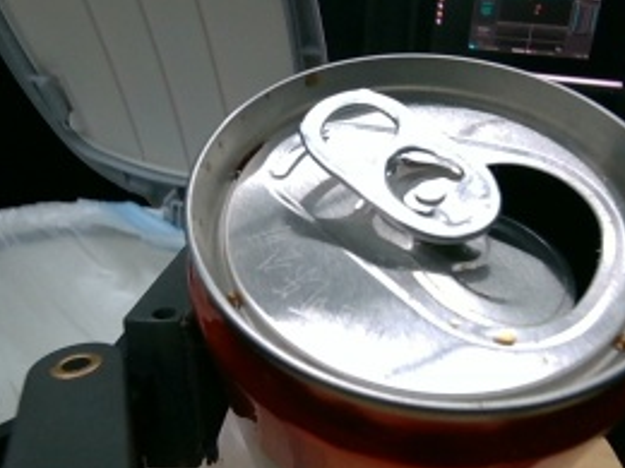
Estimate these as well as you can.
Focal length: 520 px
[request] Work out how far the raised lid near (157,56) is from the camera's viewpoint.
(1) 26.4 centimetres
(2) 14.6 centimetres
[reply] 1
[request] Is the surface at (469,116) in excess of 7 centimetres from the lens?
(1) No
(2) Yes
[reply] 2
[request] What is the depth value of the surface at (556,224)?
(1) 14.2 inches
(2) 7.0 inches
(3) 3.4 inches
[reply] 3
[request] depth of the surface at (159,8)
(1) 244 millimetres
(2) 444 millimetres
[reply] 1
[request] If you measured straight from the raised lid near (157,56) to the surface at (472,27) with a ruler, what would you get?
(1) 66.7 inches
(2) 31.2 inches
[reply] 1
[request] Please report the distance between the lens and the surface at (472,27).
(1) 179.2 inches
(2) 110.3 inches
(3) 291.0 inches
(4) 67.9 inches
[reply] 4
